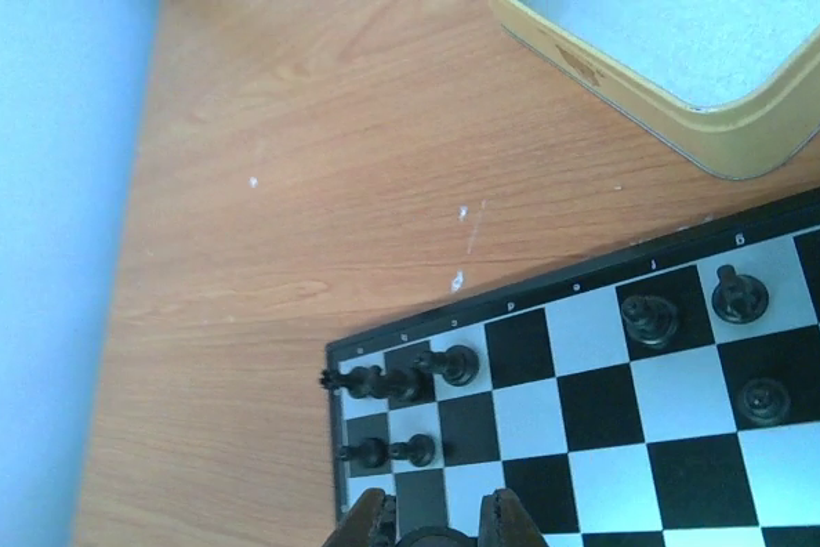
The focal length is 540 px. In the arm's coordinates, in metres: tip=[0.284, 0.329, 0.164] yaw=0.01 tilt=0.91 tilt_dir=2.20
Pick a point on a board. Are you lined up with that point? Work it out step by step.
Board: pixel (690, 517)
Spot straight below the gripper: (442, 513)
Error right in the image ≈ 0.009 m
Error up in the image ≈ -0.014 m
Image right, in the arm's axes = (cos(yaw), sin(yaw)) = (cos(0.01), sin(0.01)) = (1.000, 0.010)
Image up, in the arm's axes = (-sin(yaw), cos(yaw)) = (-0.010, 1.000)
Move = error right * image right + error up * image up = 0.009 * (1.000, 0.010) + (-0.014) * (-0.010, 1.000) = (0.009, -0.014) m
Goal = tip + move = (0.284, 0.329) + (0.009, -0.014) = (0.293, 0.315) m
Length of the move = sqrt(0.009^2 + (-0.014)^2) = 0.017 m
Lined up (within 0.02 m)? 0.017 < 0.02, so yes
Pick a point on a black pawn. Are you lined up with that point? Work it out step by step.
Black pawn: pixel (740, 300)
Spot straight below the gripper: (442, 513)
Error right in the image ≈ 0.035 m
Error up in the image ≈ 0.058 m
Image right, in the arm's axes = (cos(yaw), sin(yaw)) = (cos(0.01), sin(0.01)) = (1.000, 0.010)
Image up, in the arm's axes = (-sin(yaw), cos(yaw)) = (-0.010, 1.000)
Move = error right * image right + error up * image up = 0.035 * (1.000, 0.010) + 0.058 * (-0.010, 1.000) = (0.034, 0.058) m
Goal = tip + move = (0.284, 0.329) + (0.034, 0.058) = (0.318, 0.387) m
Length of the move = sqrt(0.034^2 + 0.058^2) = 0.067 m
Lined up (within 0.02 m)? 0.067 >= 0.02, so no
